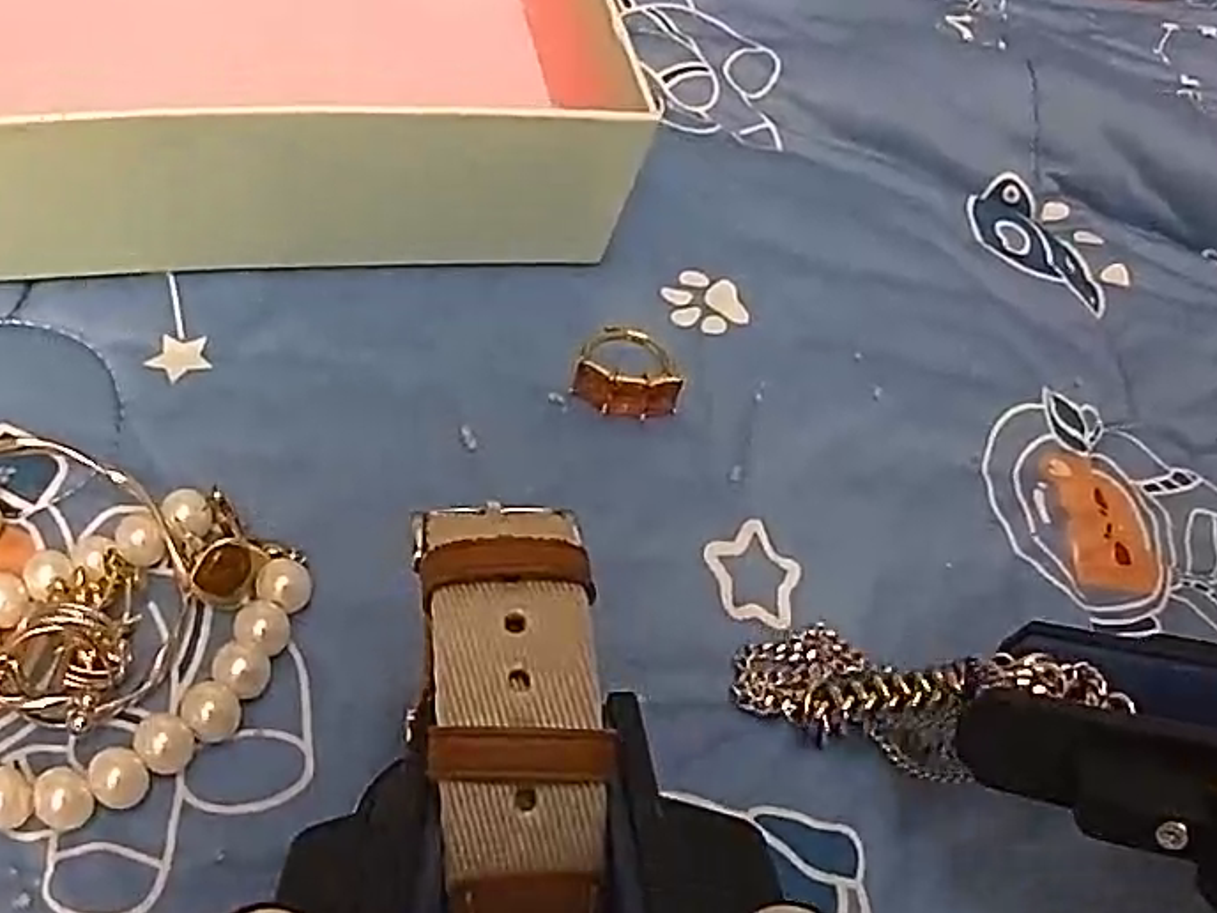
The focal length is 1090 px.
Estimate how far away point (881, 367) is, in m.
0.257
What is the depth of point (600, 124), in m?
0.219
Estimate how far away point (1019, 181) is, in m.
0.324
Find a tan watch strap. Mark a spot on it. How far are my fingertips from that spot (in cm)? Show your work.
Where the fingertips would meet: at (530, 732), depth ≈ 13.1 cm
Tan watch strap: at (512, 675), depth ≈ 10.4 cm
Forward = object depth - fingertip depth = 10.4 - 13.1 = -2.7 cm
Right of the fingertips ≈ -0.2 cm
Down from the fingertips ≈ -1.3 cm
Total distance = √(forward² + right² + down²) = √((-2.7)² + (-0.2)² + (-1.3)²) = 3.0 cm
